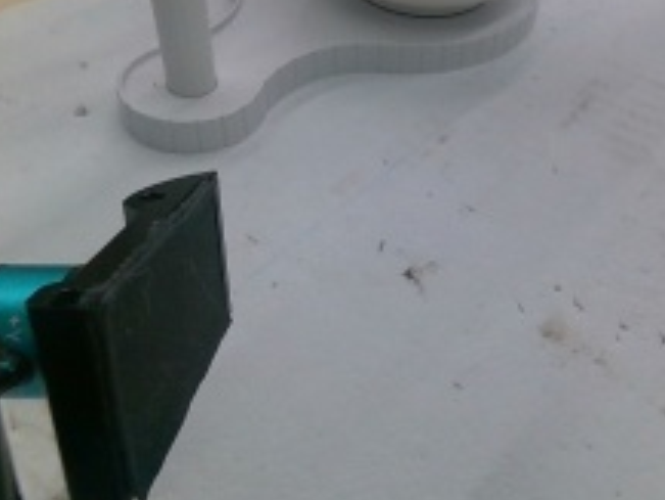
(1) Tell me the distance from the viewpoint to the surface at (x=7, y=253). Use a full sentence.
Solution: The range from the camera to the surface at (x=7, y=253) is 0.235 meters.
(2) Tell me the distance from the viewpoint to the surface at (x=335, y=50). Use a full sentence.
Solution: The range from the camera to the surface at (x=335, y=50) is 0.301 meters.
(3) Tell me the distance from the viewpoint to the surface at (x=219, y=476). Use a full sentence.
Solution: The range from the camera to the surface at (x=219, y=476) is 0.187 meters.
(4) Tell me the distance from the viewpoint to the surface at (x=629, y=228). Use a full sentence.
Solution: The range from the camera to the surface at (x=629, y=228) is 0.249 meters.
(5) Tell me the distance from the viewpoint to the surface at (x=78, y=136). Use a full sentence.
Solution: The range from the camera to the surface at (x=78, y=136) is 0.274 meters.
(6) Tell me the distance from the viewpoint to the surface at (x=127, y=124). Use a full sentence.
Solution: The range from the camera to the surface at (x=127, y=124) is 0.275 meters.
